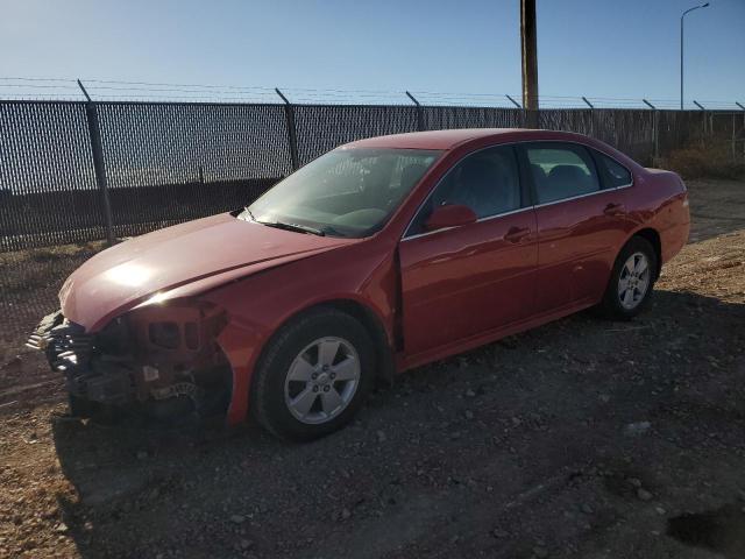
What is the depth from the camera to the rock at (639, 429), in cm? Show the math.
Edge pixels: (624, 430), (650, 426)
Actual size across the view ≈ 14.9 cm
Apparent size = √((650 - 624)² + (430 - 426)²) = 26 px
Focal length ≈ 630 px
Depth = focal length · actual size / apparent size = 630 · 14.9 / 26 = 361.0 cm
